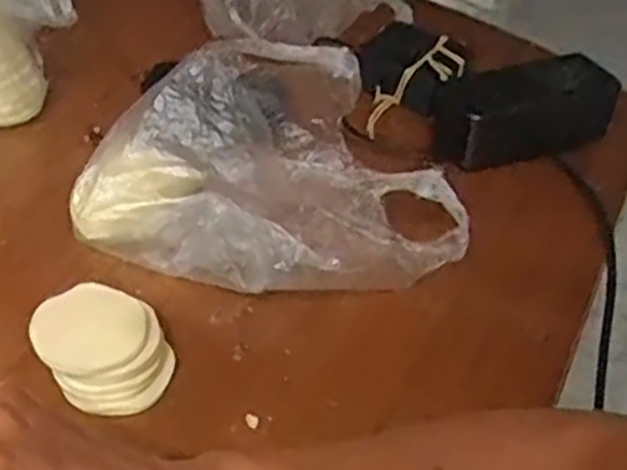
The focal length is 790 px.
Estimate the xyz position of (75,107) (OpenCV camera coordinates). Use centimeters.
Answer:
(-18.2, -9.8, 59.6)

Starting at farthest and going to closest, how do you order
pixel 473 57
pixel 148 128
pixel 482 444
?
1. pixel 473 57
2. pixel 148 128
3. pixel 482 444

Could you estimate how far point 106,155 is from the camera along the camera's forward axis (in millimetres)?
488

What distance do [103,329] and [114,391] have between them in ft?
0.11

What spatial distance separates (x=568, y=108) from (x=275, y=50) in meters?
0.29

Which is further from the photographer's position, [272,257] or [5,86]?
[5,86]

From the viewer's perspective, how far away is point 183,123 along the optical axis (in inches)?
18.61

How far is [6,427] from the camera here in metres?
0.20

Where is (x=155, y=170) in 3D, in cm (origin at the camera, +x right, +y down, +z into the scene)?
(-9.6, -3.9, 47.6)

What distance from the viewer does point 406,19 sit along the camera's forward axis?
27.14 inches

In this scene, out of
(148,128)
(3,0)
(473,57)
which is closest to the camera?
(148,128)

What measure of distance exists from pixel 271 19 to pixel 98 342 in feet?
1.16

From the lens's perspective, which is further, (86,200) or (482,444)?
(86,200)

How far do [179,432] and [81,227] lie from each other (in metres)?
0.16

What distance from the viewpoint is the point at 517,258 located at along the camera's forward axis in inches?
23.60

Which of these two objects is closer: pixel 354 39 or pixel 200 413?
pixel 200 413

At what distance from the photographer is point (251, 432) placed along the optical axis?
0.39 meters

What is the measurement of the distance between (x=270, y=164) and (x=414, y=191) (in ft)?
0.30

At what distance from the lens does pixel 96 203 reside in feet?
1.58

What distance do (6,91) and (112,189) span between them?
15.5cm

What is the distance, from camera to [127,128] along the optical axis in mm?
485

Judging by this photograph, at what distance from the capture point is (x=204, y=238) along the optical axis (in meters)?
0.45

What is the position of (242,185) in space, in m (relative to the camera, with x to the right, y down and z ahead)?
(-0.043, -0.030, 0.482)
